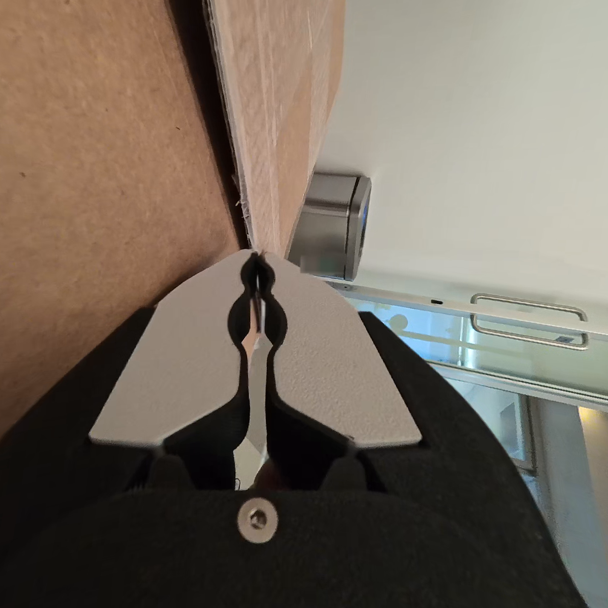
Comparing point (254, 436) with point (79, 96), the nearer to the camera is point (79, 96).
Comparing point (89, 245) with the brown cardboard panel at (10, 138), the nearer to the camera is the brown cardboard panel at (10, 138).
Comparing point (485, 286) with point (285, 253), the nearer to the camera is point (285, 253).
